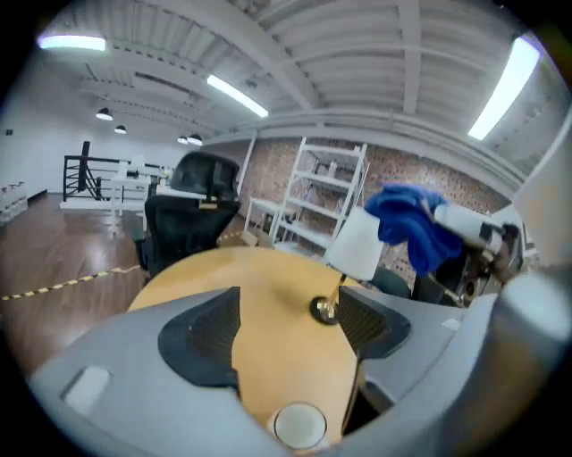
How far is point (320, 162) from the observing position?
8.070 feet

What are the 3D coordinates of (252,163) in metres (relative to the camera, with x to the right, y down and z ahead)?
(-0.987, -1.722, 3.543)

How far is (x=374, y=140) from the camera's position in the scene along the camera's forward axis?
1836 millimetres

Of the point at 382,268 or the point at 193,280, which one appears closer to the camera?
the point at 193,280

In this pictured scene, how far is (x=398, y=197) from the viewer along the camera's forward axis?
12.6 cm

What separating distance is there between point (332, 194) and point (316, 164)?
2.210 feet

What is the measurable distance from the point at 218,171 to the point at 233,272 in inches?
17.23

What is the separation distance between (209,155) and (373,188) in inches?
89.89

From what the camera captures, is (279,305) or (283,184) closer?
(279,305)

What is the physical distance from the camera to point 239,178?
3.86 meters

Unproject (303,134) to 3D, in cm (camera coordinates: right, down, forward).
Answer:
(34.4, -198.2, 261.7)

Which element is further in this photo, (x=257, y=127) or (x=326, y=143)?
(x=257, y=127)

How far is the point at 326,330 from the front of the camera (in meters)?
0.36

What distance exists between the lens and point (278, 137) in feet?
9.95

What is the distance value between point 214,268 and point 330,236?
210.2cm

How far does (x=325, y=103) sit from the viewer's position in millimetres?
2014

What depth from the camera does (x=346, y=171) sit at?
2.21 m

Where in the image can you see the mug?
(299,425)
